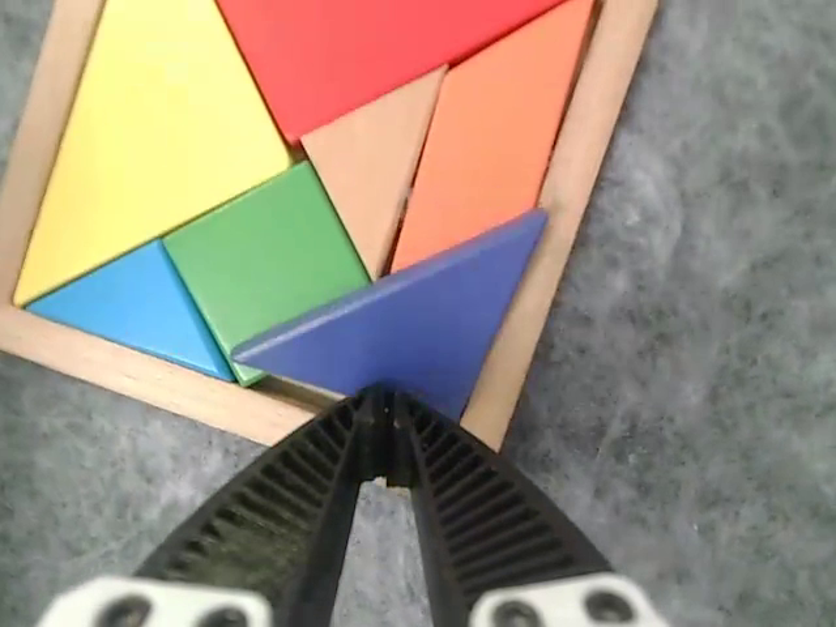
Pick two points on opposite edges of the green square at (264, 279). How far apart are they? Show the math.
Actual size ≈ 3.6 cm
Edges: (203, 313), (346, 235)
Apparent size = √((346 - 203)² + (313 - 235)²) = 163 px
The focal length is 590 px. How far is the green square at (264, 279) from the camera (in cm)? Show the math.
Depth = focal length · actual size / apparent size = 590 · 3.6 / 163 = 13.0 cm
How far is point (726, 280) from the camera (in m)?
0.128
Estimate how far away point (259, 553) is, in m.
0.084
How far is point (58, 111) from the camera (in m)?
0.131
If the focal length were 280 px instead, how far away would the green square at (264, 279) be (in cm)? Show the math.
Depth = focal length · actual size / apparent size = 280 · 3.6 / 163 = 6.2 cm
